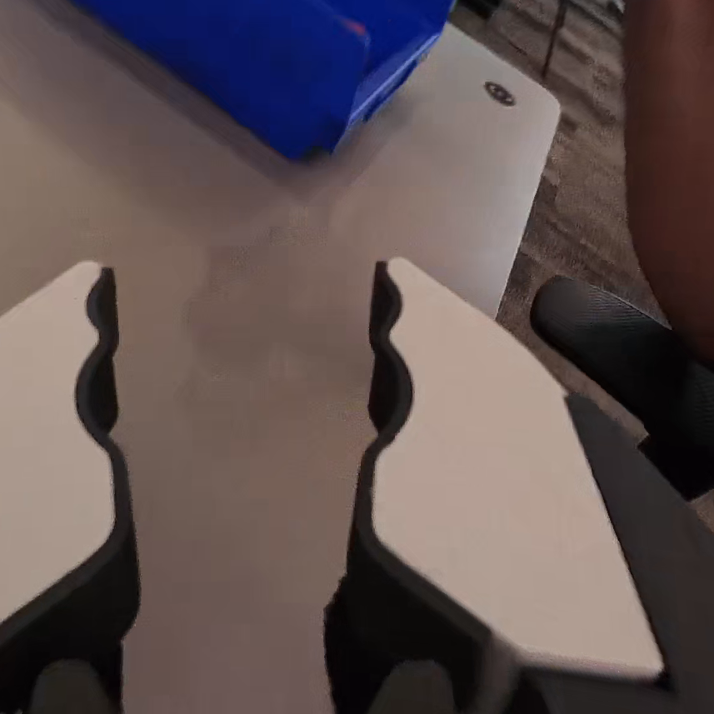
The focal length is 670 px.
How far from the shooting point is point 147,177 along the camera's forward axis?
363mm

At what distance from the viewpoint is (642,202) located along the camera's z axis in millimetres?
432

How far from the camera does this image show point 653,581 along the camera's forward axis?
0.245 ft

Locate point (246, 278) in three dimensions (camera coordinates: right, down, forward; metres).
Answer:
(-0.063, -0.044, 0.359)

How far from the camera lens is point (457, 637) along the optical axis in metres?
0.07

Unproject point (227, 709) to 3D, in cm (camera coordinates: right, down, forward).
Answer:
(-4.8, 12.4, 24.1)

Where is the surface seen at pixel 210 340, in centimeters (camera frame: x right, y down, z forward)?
(-7.5, -0.9, 32.5)

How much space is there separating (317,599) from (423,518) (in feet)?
0.73

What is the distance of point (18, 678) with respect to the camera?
6.2cm

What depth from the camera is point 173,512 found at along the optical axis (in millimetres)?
268

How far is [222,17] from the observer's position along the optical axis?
14.99 inches

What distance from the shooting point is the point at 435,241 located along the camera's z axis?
46.9cm

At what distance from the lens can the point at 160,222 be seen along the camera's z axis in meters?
0.35
